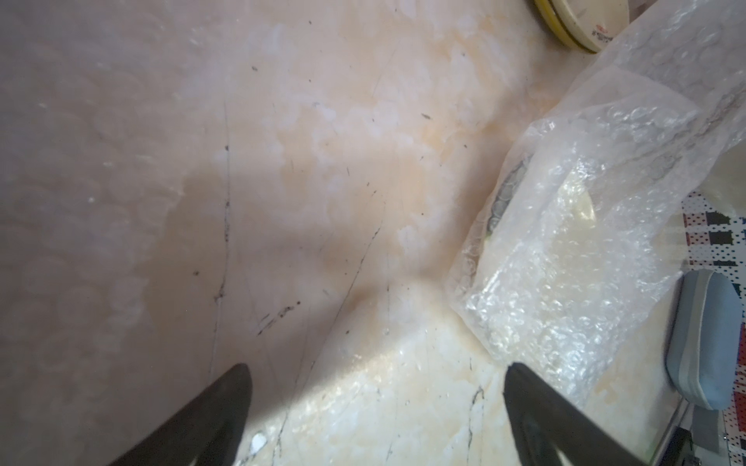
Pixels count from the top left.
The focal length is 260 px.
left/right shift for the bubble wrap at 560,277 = 5 in right.
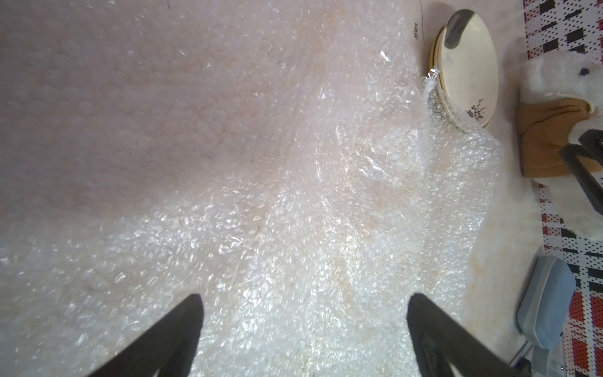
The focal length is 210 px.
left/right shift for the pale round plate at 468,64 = 10 in right.
